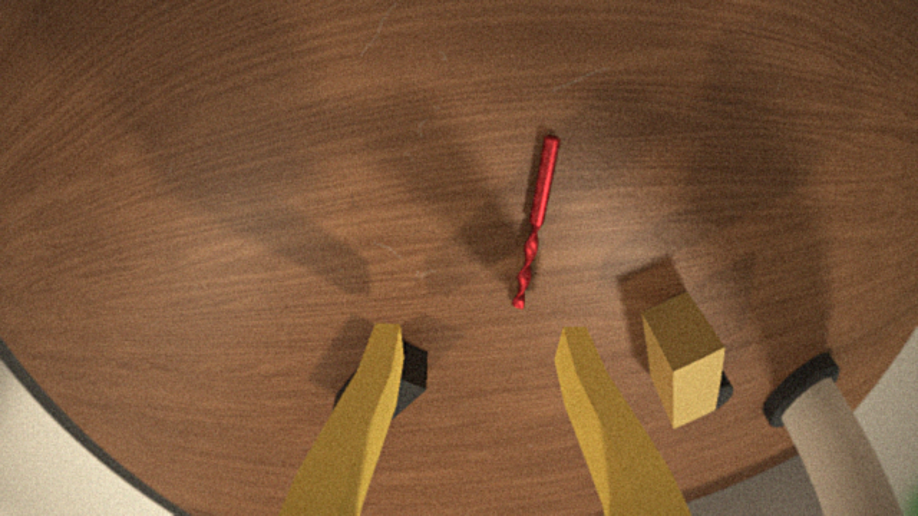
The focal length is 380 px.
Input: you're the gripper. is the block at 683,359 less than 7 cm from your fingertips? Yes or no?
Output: No.
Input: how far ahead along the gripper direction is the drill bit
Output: 1.9 cm.
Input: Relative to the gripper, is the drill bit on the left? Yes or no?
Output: No.
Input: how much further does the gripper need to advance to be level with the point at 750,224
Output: 3.0 cm.
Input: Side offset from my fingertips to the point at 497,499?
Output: 2.7 cm to the right.
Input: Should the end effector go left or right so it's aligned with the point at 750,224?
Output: Right.
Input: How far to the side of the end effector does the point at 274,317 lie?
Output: 9.9 cm to the left.
